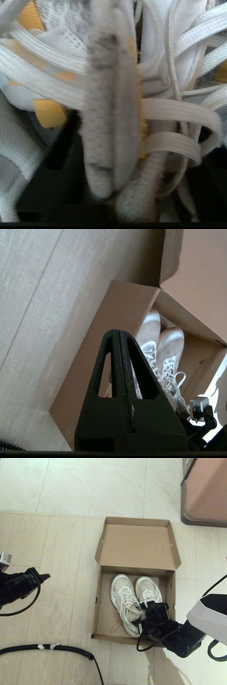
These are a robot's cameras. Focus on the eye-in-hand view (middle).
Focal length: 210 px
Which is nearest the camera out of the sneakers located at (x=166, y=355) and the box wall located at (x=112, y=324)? the box wall
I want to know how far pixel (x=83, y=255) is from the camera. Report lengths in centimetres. ~32.6 cm
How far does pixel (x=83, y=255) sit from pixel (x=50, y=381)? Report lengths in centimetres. ~23.2 cm
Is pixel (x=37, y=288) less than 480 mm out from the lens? yes
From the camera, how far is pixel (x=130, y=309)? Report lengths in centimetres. ~32.2 cm
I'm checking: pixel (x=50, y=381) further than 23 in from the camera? no
